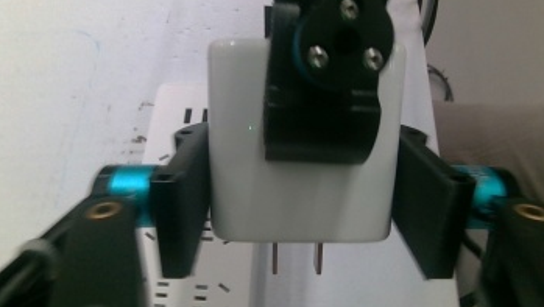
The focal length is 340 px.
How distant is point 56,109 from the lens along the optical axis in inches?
11.79

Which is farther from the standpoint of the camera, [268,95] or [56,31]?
[56,31]

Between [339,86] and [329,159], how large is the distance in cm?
2.0

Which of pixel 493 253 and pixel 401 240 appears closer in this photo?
pixel 493 253

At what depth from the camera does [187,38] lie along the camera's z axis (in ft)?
1.032

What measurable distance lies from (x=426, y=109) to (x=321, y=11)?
225mm

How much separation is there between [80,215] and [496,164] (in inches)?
16.39

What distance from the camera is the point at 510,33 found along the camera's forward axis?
105.0 cm

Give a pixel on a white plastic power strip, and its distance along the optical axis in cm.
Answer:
(186,285), 21.1 cm

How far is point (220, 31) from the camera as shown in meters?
0.313

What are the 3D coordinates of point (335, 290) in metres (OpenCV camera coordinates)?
(0.043, 0.092, 0.229)

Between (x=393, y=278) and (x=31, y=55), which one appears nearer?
(x=393, y=278)

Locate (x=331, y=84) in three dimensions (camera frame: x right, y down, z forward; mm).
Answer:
(13, -16, 77)

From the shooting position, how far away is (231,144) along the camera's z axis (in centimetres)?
9.1

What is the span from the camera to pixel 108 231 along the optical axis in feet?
0.211

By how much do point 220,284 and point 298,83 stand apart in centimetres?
16.7

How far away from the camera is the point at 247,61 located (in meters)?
0.088

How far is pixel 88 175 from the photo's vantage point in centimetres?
27.4
